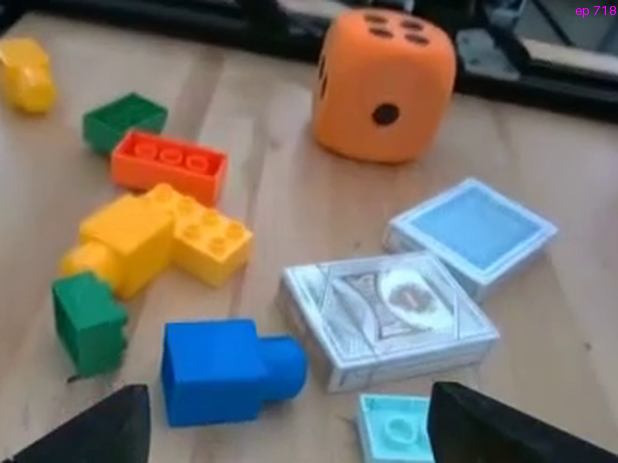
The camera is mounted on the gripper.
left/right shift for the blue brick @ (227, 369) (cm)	left: 1.2
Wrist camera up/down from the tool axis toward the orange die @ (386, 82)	up
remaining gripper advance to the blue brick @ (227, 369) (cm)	11.4
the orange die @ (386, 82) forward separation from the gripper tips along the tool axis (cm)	31.0
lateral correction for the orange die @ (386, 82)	right
